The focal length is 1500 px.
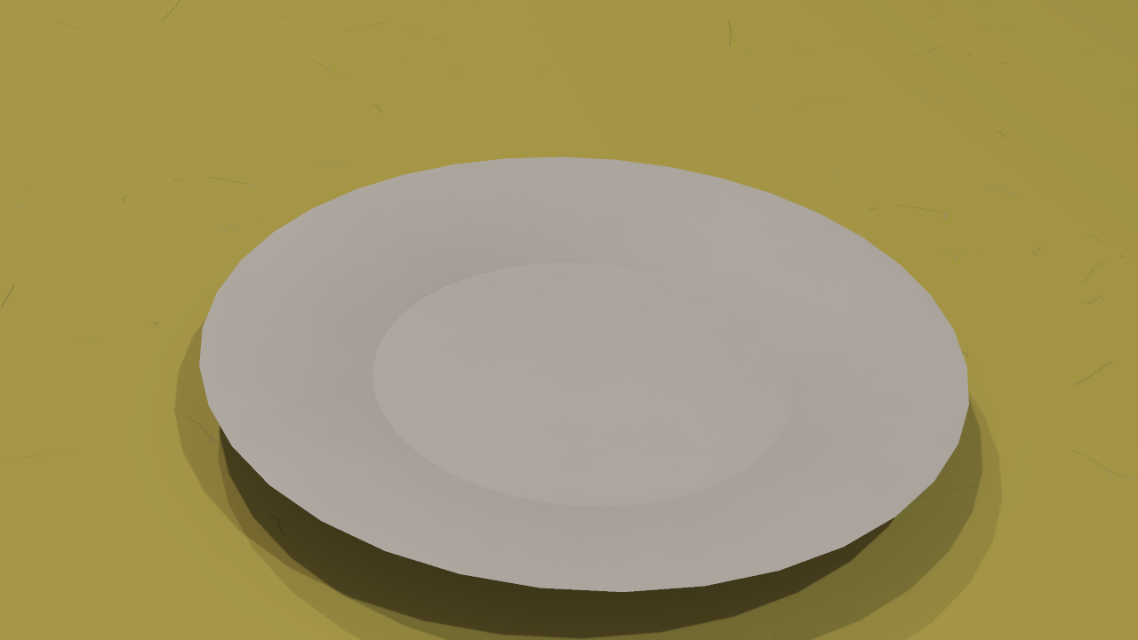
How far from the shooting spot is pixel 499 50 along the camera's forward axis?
516 mm

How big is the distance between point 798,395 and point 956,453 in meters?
0.037

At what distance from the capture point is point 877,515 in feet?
0.961

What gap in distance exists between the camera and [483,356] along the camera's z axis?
13.87 inches

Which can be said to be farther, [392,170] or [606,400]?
[392,170]

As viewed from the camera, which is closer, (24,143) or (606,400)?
(606,400)

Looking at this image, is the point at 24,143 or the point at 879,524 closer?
the point at 879,524

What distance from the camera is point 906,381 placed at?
0.336 metres

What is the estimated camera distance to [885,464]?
0.310 meters

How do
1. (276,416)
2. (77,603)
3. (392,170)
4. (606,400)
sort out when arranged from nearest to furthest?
(77,603), (276,416), (606,400), (392,170)

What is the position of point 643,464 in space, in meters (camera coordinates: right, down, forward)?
(0.016, 0.031, 0.321)

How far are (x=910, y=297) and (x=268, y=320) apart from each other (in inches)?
6.03

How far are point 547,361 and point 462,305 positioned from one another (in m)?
0.031

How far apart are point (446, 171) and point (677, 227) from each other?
0.064 metres

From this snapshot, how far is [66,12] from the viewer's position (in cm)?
52.5

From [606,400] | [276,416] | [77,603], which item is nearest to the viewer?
[77,603]

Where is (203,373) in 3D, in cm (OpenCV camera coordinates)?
(-7.8, 1.2, 32.1)

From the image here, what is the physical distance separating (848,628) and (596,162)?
0.554 feet

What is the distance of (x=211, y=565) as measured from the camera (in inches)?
11.59

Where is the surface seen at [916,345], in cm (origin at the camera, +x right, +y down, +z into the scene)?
(8.0, 0.6, 34.7)

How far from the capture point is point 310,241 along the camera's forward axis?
373mm

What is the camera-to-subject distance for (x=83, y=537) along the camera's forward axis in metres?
0.299

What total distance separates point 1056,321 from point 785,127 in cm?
12.2
